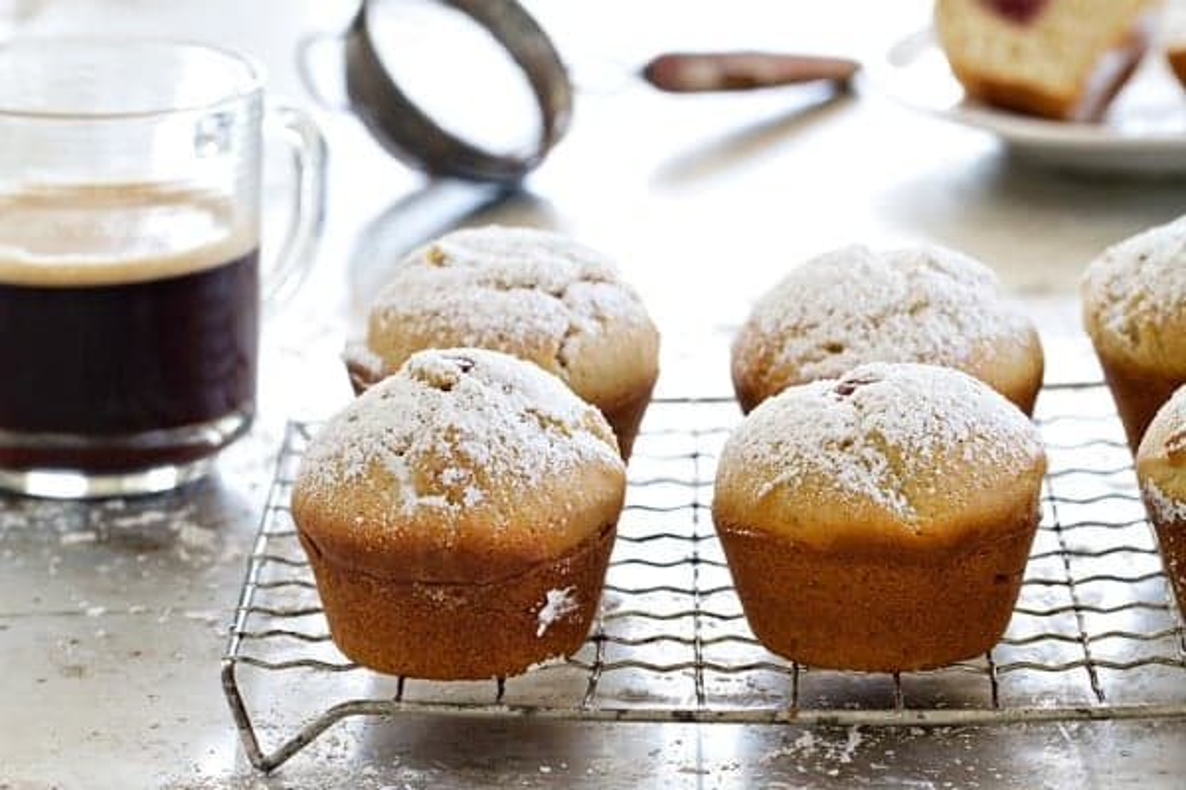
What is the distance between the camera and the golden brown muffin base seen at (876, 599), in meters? 0.674 meters
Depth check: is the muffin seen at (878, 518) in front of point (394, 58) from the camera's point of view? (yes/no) yes
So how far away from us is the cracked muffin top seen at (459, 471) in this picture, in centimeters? 66.8 centimeters
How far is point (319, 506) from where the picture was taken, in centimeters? 67.9 centimeters
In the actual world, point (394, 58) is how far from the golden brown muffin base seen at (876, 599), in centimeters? 38.1 centimeters
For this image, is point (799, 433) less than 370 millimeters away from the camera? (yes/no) no
